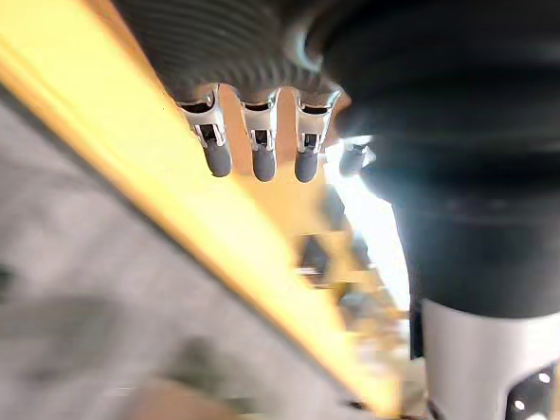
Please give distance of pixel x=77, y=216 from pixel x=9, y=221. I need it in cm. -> 8.5 cm
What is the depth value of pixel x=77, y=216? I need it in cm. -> 51.1 cm
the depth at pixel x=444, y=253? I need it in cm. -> 6.7 cm
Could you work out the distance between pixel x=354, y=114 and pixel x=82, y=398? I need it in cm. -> 62.7 cm
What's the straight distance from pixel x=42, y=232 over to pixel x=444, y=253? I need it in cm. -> 58.3 cm
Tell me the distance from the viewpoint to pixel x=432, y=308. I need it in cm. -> 7.7 cm
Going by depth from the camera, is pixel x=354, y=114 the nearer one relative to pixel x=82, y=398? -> yes
